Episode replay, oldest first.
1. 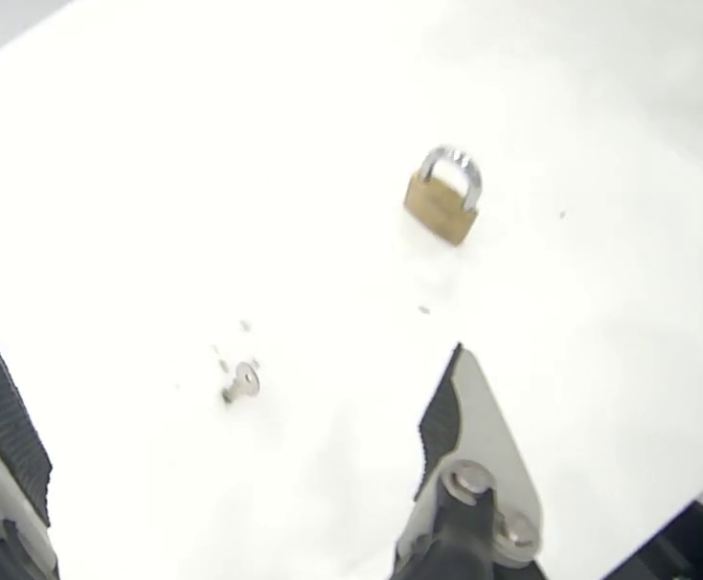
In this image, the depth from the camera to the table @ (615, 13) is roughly 16.0 inches.
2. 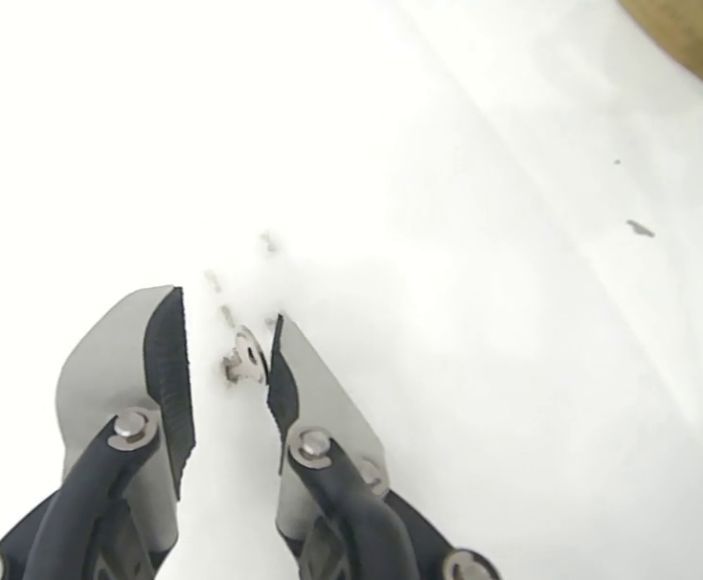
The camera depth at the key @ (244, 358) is 6.1 inches.
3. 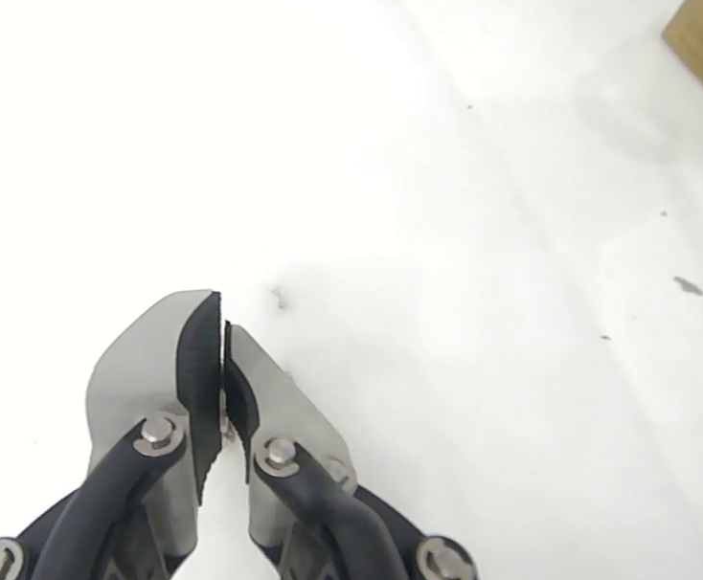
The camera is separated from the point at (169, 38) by 7.2 inches.
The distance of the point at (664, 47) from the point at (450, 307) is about 3.9 inches.
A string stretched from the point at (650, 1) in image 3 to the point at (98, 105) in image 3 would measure 7.7 inches.
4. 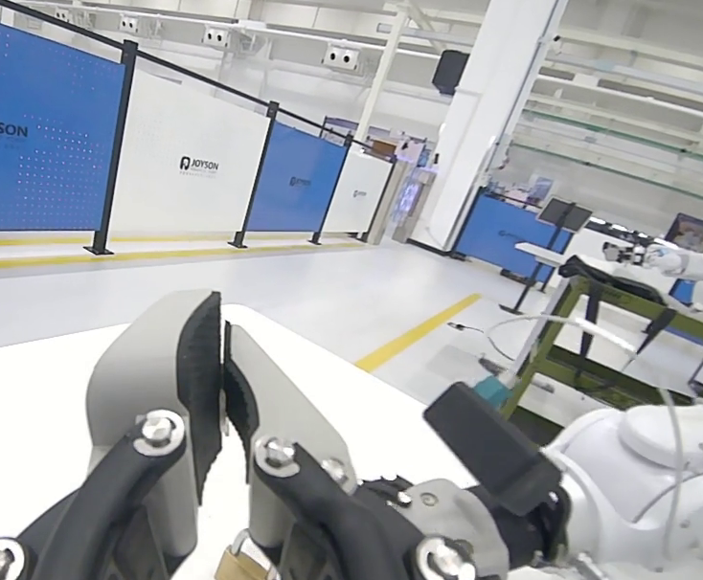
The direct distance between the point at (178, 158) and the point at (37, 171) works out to 38.9 inches.
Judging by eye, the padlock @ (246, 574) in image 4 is 12.0 inches from the camera.
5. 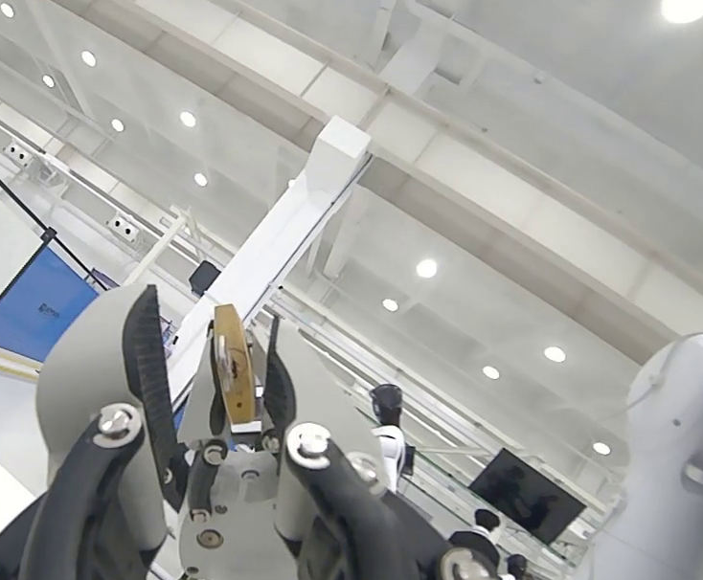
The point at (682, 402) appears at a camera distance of 17.3 inches.
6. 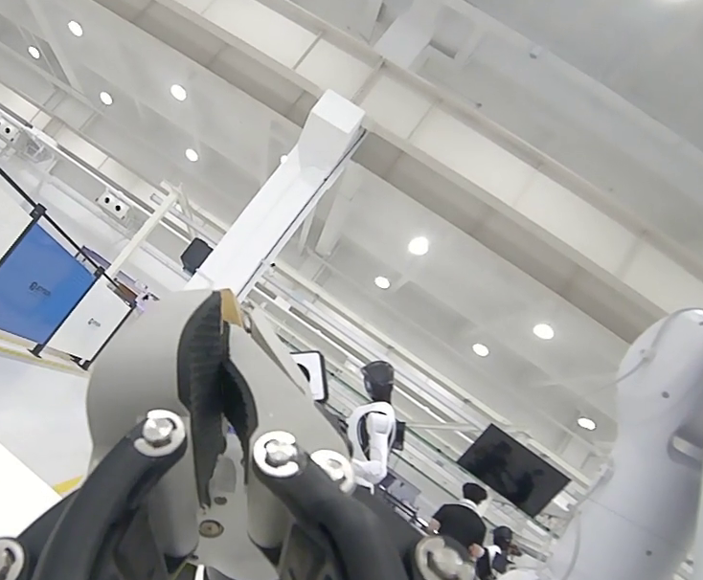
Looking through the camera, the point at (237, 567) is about 7.1 inches away.
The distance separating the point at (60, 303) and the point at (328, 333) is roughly 171.4 inches.
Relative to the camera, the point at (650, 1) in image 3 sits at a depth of 6.4 inches.
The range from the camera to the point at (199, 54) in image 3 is 7.0 inches.
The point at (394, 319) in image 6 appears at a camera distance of 304.9 inches.
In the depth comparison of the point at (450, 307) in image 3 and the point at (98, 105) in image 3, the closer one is the point at (450, 307) in image 3.
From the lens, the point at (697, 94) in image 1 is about 14.8 inches away.
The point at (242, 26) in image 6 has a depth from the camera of 225.8 inches.
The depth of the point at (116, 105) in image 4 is 92.0 inches.
